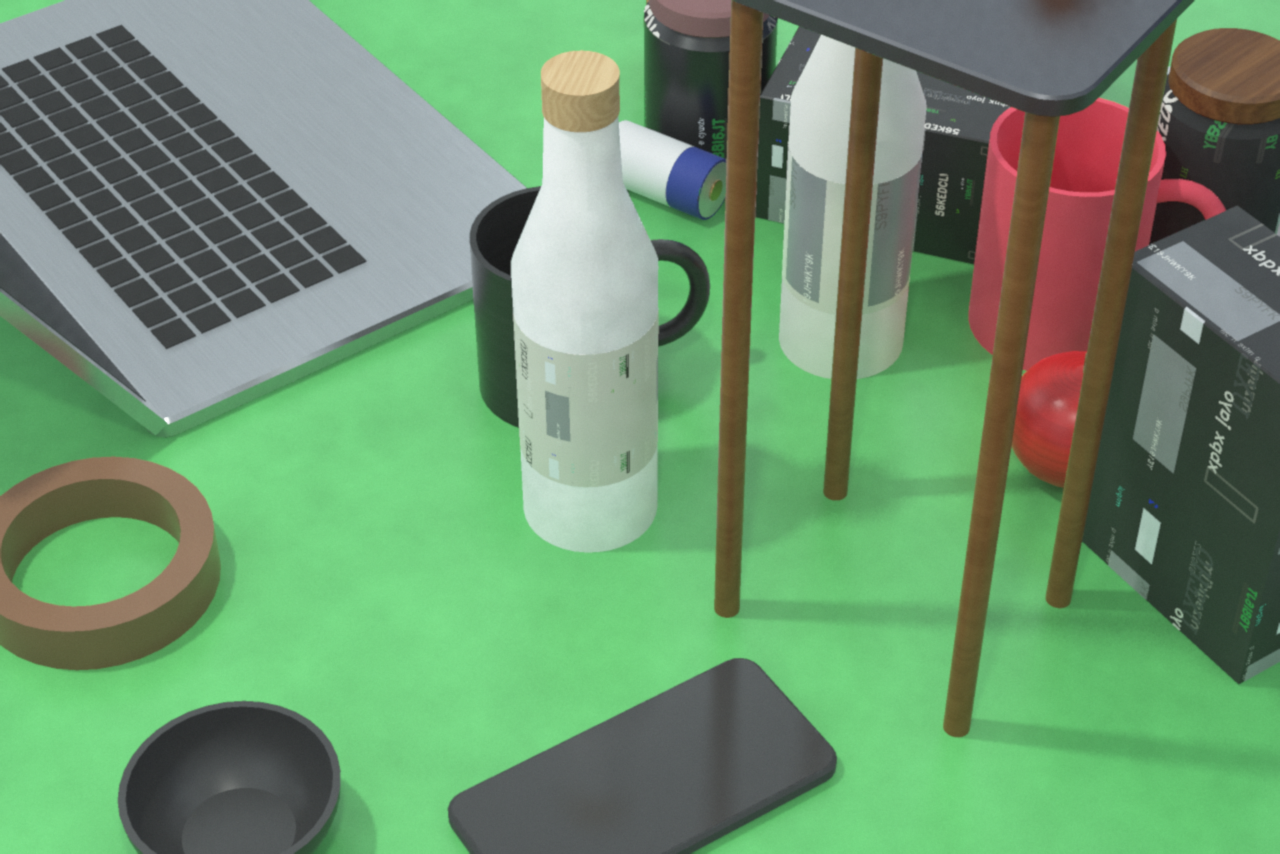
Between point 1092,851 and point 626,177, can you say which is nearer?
point 1092,851

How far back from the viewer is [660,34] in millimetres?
1171

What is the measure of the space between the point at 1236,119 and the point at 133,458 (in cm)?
51.9

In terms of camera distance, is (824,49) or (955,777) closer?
(955,777)

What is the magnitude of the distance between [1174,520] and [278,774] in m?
0.378

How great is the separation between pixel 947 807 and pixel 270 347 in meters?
0.397

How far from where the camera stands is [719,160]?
1.171 m

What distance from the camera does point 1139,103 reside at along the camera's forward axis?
0.813 meters

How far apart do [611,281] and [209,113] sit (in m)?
0.401

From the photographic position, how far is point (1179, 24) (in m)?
1.320

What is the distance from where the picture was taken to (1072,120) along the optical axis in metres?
1.091

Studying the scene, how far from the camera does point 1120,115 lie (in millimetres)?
1078

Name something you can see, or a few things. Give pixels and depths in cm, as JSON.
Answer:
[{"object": "battery", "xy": [672, 171], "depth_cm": 117.2}, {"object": "laptop", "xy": [221, 199], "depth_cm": 118.0}]

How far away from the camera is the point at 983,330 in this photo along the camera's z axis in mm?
1108

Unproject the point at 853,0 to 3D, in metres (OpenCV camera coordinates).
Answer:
(0.070, -0.140, 0.759)

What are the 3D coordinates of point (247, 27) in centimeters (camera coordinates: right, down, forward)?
(-22.0, -22.4, 129.8)

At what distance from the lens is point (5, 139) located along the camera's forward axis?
1219mm

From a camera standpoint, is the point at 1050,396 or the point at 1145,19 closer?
the point at 1145,19
